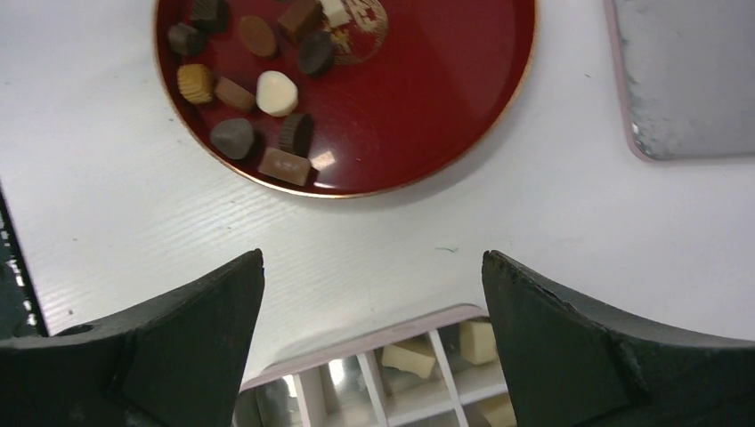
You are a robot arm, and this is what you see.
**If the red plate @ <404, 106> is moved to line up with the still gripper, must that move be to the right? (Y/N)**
N

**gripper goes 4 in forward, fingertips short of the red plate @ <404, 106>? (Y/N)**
Y

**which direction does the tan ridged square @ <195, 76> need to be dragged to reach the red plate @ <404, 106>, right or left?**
right

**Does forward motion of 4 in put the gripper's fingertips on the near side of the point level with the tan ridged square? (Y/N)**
Y

